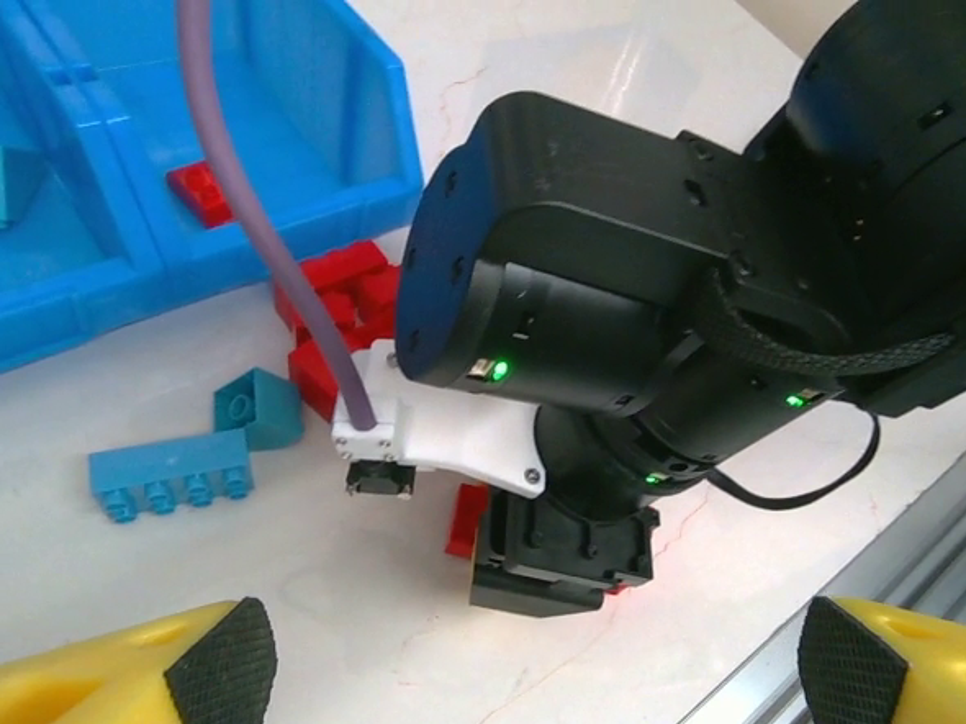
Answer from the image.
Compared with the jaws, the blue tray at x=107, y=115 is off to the left.
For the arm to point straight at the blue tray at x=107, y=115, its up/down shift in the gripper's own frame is 6.1 cm up.
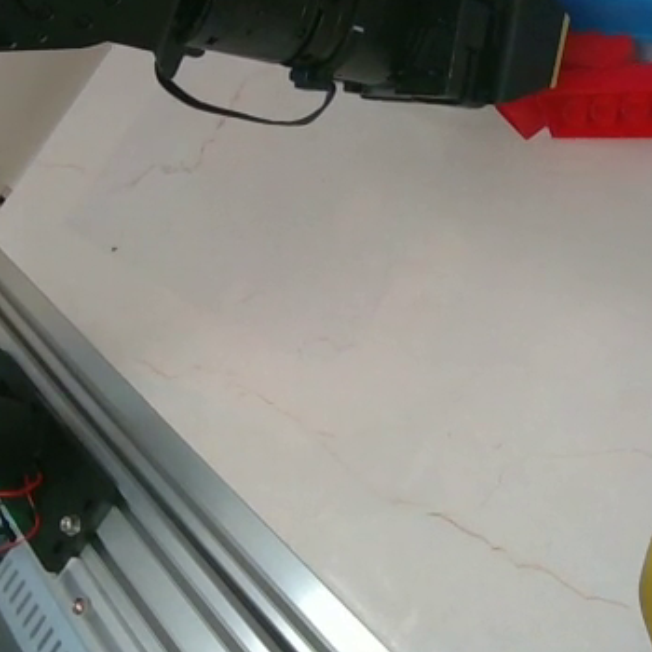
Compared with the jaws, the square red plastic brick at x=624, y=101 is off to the right.
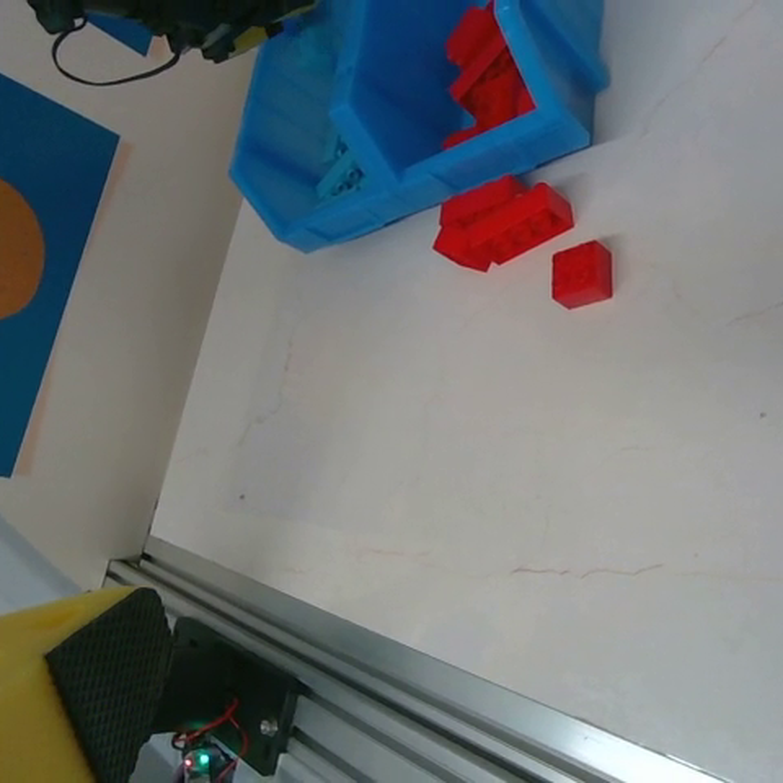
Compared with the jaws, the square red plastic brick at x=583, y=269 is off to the right.
